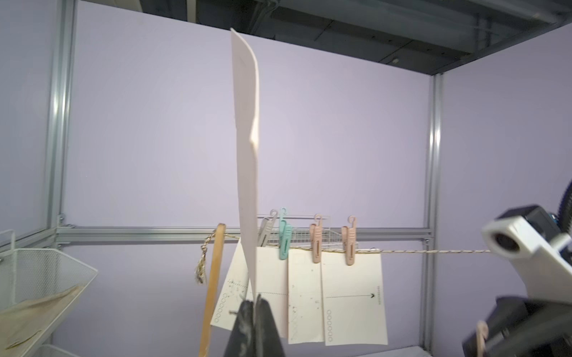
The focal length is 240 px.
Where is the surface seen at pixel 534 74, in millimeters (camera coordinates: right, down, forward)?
(671, -268, 748)

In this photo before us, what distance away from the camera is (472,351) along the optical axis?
0.771 feet

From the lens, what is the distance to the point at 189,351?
65.7 cm

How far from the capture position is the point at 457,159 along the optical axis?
92.0cm

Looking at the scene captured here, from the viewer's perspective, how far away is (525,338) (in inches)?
8.60

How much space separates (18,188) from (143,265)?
31.2cm

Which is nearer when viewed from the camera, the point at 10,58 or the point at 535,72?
the point at 10,58

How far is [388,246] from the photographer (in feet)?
3.03

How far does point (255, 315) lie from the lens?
0.268 ft

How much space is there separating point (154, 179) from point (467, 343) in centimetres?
65.5

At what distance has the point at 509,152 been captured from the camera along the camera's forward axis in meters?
0.79

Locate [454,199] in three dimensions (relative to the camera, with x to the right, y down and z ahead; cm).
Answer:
(58.0, 6.9, 92.6)

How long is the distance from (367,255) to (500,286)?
2.115 feet

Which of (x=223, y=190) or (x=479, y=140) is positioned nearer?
(x=223, y=190)

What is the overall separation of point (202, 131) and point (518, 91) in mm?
909

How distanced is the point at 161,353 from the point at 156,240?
0.29 meters

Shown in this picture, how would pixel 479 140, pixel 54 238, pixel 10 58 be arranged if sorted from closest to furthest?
pixel 10 58
pixel 54 238
pixel 479 140

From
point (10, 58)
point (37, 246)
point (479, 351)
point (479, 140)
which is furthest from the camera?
point (479, 140)

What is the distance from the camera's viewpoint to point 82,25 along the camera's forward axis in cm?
54.4

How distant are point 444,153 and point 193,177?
89.1 cm

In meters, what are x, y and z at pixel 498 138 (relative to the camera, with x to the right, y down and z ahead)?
(0.635, -0.113, 0.816)

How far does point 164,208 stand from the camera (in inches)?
24.70

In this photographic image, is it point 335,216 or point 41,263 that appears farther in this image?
point 335,216
